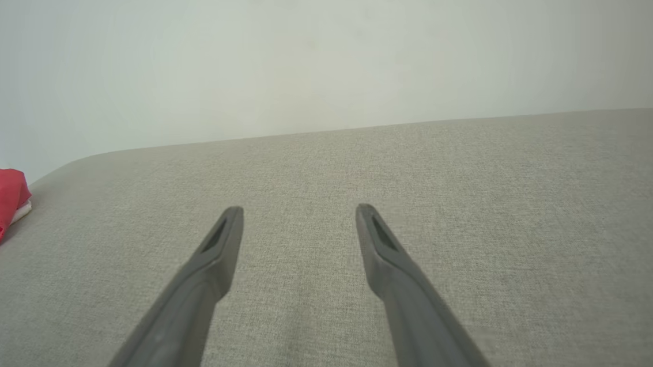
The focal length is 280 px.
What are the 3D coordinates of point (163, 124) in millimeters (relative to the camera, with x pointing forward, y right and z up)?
(677, -394, 143)

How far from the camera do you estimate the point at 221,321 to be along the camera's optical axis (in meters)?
0.173

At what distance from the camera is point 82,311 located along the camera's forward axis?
0.637 feet

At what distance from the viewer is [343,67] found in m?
0.546

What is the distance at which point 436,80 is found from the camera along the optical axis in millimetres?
529

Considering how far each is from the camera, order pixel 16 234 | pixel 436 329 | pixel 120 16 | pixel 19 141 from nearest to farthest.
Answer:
pixel 436 329
pixel 16 234
pixel 120 16
pixel 19 141

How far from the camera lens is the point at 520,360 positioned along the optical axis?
0.134m

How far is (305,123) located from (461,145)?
0.366 metres

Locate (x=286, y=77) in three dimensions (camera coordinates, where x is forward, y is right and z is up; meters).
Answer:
(0.572, -0.079, 0.208)

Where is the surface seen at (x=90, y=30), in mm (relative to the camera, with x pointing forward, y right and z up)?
(586, -501, 327)

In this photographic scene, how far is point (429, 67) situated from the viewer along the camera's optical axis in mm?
520

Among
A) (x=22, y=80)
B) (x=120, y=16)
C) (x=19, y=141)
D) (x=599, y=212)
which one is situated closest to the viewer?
(x=599, y=212)

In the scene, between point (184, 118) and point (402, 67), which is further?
point (184, 118)

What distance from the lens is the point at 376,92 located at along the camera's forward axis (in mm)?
559

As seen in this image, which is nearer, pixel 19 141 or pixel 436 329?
pixel 436 329

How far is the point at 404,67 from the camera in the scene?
528 millimetres

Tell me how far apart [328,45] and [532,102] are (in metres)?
0.374

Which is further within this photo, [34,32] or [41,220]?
[34,32]

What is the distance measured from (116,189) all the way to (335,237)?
0.304 m

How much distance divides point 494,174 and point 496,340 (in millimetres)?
156

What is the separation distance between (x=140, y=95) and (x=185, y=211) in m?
0.523

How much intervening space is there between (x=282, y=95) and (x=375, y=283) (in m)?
0.556

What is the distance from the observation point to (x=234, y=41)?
0.554 meters
